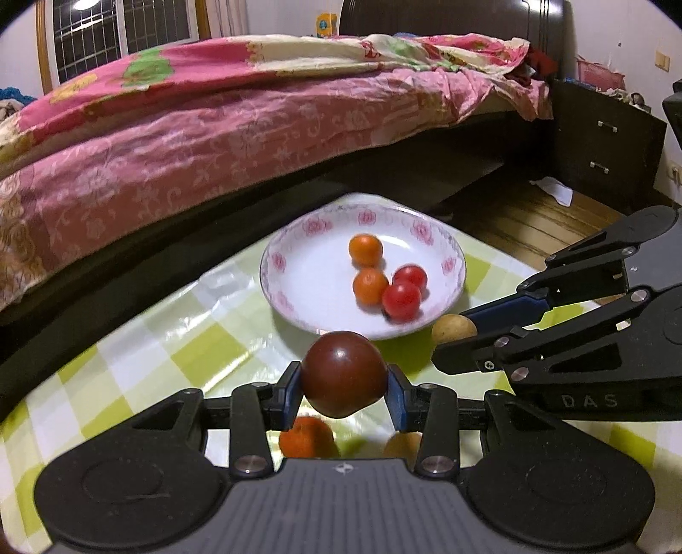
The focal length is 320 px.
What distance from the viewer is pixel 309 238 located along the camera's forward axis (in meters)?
0.324

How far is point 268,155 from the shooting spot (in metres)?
0.322

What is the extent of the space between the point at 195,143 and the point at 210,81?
81mm

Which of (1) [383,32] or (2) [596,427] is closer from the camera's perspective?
(2) [596,427]

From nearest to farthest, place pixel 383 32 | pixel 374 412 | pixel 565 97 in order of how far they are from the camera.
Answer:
pixel 374 412
pixel 565 97
pixel 383 32

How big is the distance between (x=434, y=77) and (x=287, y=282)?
1.717ft

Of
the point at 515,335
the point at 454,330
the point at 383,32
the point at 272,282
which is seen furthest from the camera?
the point at 383,32

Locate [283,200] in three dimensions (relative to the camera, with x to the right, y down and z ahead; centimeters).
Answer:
(-6.8, -10.9, 34.8)

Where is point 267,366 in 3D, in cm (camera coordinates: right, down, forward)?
(-5.8, 5.5, 23.9)

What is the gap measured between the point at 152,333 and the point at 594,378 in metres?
0.310

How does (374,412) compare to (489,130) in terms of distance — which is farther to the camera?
(489,130)

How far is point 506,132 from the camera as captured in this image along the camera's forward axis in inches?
29.04

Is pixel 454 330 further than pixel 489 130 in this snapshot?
No

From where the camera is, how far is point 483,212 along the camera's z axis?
93.4 cm

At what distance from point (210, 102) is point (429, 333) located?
323 millimetres

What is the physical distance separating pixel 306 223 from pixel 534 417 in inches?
11.39

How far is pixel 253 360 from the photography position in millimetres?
242

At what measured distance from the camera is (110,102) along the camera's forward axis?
20.5cm

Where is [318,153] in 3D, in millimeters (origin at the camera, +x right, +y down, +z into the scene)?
(-30, -175, 363)

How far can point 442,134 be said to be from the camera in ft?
1.704

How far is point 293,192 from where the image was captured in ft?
1.161

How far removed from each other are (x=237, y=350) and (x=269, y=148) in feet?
0.720

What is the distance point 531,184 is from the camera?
110.3 cm
